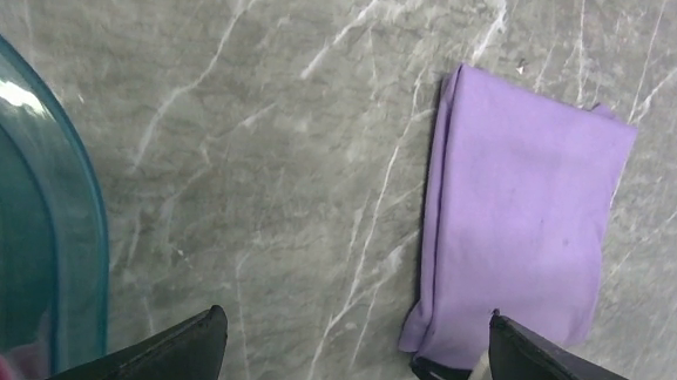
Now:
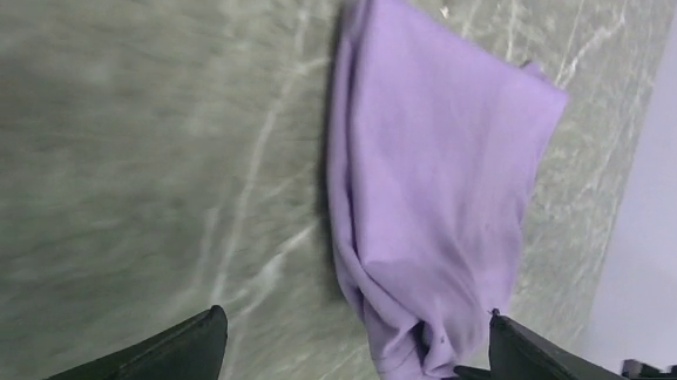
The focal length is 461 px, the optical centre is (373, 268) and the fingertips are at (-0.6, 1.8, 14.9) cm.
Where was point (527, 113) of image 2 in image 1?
[597, 146]
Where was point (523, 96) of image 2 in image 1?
[592, 133]
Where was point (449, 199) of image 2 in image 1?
[528, 216]
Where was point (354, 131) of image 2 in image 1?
[447, 165]
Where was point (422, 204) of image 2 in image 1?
[502, 218]
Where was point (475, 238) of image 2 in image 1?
[554, 251]
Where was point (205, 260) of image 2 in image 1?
[354, 244]
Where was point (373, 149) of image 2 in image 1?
[462, 177]
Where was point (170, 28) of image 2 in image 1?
[340, 97]
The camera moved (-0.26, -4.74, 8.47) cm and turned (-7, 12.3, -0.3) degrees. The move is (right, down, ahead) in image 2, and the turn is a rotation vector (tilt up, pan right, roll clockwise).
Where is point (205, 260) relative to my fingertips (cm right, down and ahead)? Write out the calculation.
Match in image 1: (354, 244)
Lens distortion: small
Corrected for the turn = (354, 244) rotated by (7, -12.3, 0.3) degrees = (252, 185)
Parallax in y = 185 - 260 = -75 px
Pixels from centre = 185 - 268 = -83 px
Depth = (focal length · move down - pixels from centre · move ahead) / parallax = (461 · (-4.74) - (-83) · 8.47) / (-75) = (-2185.14 - (-703.01)) / (-75) = -1482.13 / (-75) = 19.8 cm
Right of the camera = (x - centre x) · depth / focal length = (205 - 373) · 19.8 / 461 = -7.2 cm
Down from the camera = (y - centre y) · depth / focal length = (260 - 268) · 19.8 / 461 = -0.3 cm
Offset = (right, down, depth) - fingertips = (-7.2, -0.3, 19.8) - (-0.6, 1.8, 14.9) = (-6.6, -2.1, 4.9) cm
Between the fingers? no
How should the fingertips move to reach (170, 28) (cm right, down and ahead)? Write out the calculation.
Match in image 1: (340, 97)
Lens distortion: small
Corrected for the turn = (340, 97) rotated by (7, -12.3, 0.3) degrees = (233, 20)
Parallax in x = 233 - 170 = 63 px
Pixels from centre = 233 - 373 = -140 px
Depth = (focal length · move right - pixels from centre · move ahead) / parallax = (461 · (-0.26) - (-140) · 8.47) / 63 = (-119.86 - (-1185.8)) / 63 = 1065.94 / 63 = 16.9 cm
Right of the camera ≈ -7.6 cm
Down from the camera ≈ -8.9 cm
Offset = (right, down, depth) - fingertips = (-7.6, -8.9, 16.9) - (-0.6, 1.8, 14.9) = (-7.0, -10.7, 2.0) cm
Between the fingers? no
